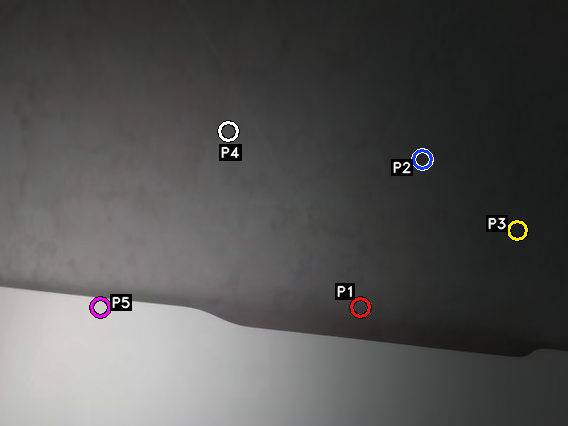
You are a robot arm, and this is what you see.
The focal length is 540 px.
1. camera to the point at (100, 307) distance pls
About 504 mm.
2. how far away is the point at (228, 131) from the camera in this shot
About 486 mm.
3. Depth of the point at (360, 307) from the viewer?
About 582 mm.
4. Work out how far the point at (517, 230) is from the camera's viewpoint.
About 575 mm.
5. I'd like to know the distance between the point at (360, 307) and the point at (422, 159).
About 171 mm.
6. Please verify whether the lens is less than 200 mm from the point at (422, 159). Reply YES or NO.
NO.
